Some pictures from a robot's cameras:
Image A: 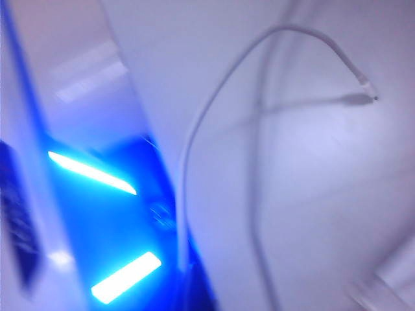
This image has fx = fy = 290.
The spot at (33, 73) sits 28.8 cm from the camera.
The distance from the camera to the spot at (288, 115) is 25.0 cm.
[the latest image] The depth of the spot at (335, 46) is 25.4 cm.
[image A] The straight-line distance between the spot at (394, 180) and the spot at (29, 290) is 31.0 cm.
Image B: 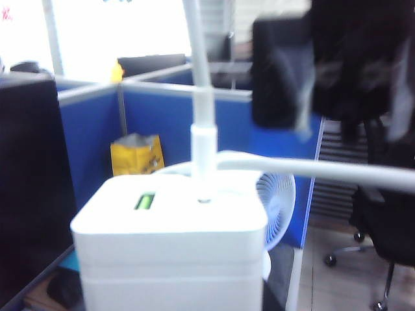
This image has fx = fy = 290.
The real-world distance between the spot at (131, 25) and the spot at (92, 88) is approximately 156.4 cm.
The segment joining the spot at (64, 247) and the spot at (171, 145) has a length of 43.3 cm.
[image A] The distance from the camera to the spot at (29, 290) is 24.9 cm.
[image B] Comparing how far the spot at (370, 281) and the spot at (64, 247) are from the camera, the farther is the spot at (370, 281).
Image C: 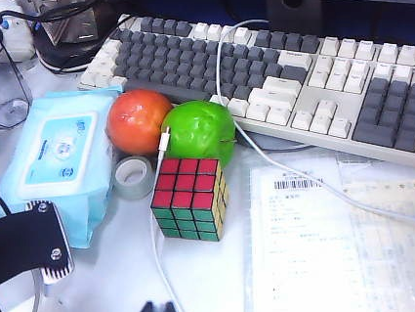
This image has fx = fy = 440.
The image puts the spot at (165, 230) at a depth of 43.9 cm.
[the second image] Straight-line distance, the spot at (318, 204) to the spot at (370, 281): 65.4 cm.
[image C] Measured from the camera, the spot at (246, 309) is 39.1 cm away.
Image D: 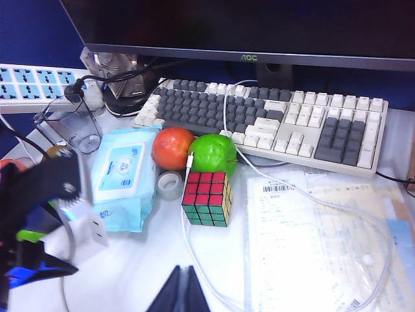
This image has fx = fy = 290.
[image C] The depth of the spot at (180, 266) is 43.2 cm.
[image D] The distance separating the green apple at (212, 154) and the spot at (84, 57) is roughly 50.5 cm.
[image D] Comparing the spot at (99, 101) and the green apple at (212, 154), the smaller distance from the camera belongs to the green apple at (212, 154).
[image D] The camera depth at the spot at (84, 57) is 74.7 cm.
